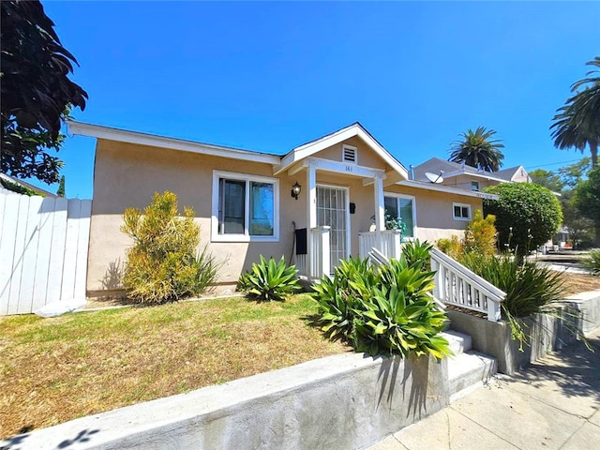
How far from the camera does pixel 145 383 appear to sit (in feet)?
7.48

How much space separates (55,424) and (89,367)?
84cm

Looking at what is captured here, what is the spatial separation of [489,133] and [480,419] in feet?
127

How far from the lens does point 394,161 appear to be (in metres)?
7.32

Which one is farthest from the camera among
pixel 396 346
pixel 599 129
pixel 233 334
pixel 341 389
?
pixel 599 129

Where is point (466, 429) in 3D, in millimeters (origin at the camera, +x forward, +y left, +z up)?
(2605, -1725, -2124)

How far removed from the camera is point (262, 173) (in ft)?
22.0

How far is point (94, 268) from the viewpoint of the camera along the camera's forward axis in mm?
5059

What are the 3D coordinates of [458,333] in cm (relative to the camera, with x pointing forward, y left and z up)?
(423, -267, -182)

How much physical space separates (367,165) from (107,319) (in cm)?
680

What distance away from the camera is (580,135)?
52.2 feet

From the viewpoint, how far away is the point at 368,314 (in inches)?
118

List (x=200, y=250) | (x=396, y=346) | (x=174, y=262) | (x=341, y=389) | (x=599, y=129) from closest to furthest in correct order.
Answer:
(x=341, y=389)
(x=396, y=346)
(x=174, y=262)
(x=200, y=250)
(x=599, y=129)

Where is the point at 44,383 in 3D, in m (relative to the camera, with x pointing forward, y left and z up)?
(2.24, 2.28, -1.42)

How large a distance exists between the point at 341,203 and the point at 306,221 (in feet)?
4.83

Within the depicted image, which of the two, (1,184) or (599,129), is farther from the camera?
(599,129)

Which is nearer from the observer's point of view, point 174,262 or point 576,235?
point 174,262

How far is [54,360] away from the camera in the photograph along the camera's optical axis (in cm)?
262

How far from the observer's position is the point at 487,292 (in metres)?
3.87

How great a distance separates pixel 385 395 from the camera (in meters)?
2.62

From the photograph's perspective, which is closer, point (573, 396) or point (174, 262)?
point (573, 396)

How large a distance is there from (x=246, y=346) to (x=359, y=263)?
2.24m

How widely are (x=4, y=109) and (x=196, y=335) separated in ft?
17.7
